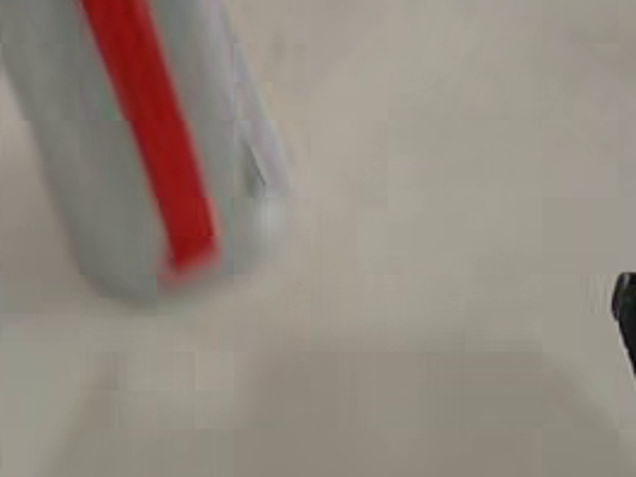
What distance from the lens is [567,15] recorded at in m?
0.211

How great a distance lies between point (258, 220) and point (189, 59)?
0.131 ft

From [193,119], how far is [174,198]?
1.6cm

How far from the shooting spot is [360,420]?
149 millimetres

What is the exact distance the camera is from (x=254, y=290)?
0.170 metres

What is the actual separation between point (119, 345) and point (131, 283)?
0.043 ft

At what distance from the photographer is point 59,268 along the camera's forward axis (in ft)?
0.593

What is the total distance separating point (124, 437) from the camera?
0.153 meters

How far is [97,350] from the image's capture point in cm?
16.6

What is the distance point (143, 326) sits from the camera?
169mm

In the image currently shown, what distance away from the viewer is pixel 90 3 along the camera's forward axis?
0.134m

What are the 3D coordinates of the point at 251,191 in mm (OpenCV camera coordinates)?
(-13, -9, 177)

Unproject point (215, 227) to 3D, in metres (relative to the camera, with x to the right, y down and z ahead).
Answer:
(-0.019, -0.002, 0.173)

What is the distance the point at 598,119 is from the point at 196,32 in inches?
3.32

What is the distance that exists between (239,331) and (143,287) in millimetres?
22

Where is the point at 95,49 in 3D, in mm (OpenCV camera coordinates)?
(-33, -28, 139)

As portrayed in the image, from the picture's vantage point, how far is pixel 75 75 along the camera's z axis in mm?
143
